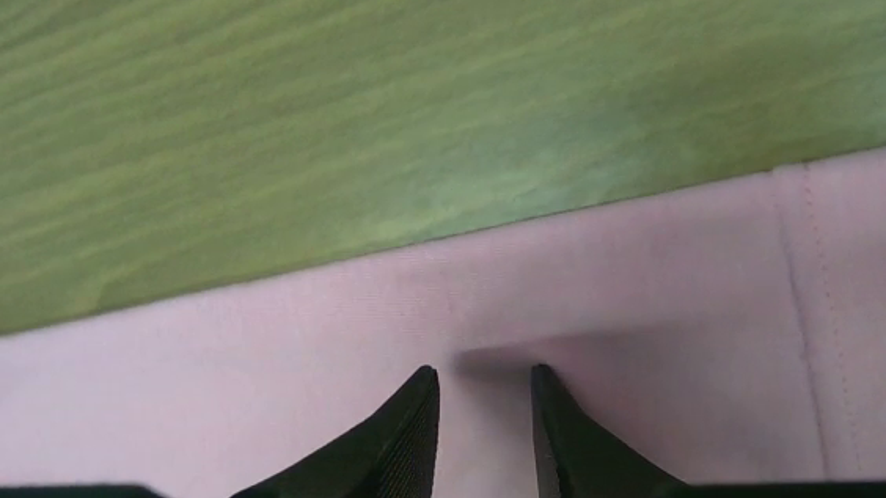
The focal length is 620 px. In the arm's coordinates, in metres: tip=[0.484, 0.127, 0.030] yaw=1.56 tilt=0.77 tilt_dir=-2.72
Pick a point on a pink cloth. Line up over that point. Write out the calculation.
Pink cloth: at (748, 327)
Where the gripper would land: (492, 375)
Gap right in the picture ≈ 0.058 m
Gap up in the picture ≈ 0.017 m
Picture right, in the arm's axes = (cos(yaw), sin(yaw)) = (cos(1.56), sin(1.56)) = (0.011, 1.000)
Picture up, in the arm's axes = (-sin(yaw), cos(yaw)) = (-1.000, 0.011)
Move = gap right × picture right + gap up × picture up = 0.058 × (0.011, 1.000) + 0.017 × (-1.000, 0.011) = (-0.016, 0.058) m
Goal = tip + move = (0.484, 0.127) + (-0.016, 0.058) = (0.468, 0.185) m
Distance to move = √((-0.016)² + 0.058²) = 0.060 m
Lined up before moving (within 0.02 m)? 0.060 ≥ 0.02, so no
